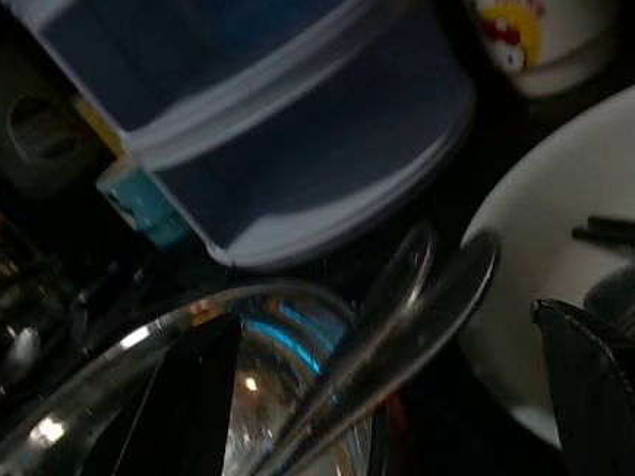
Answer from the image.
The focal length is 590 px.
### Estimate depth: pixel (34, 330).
The camera is separated from pixel (34, 330) by 51.5 centimetres.

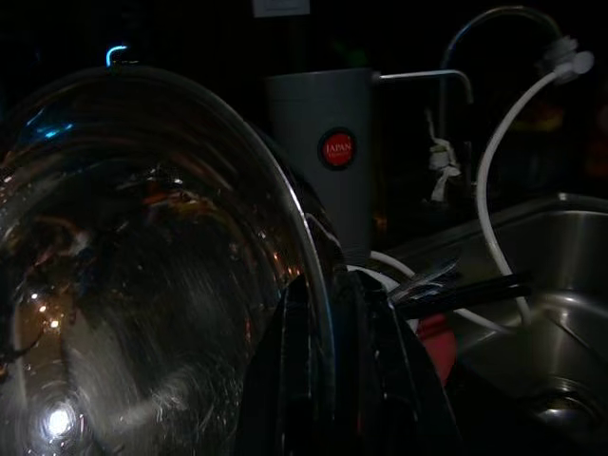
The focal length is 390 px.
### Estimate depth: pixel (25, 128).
The camera is separated from pixel (25, 128) by 13.3 centimetres.

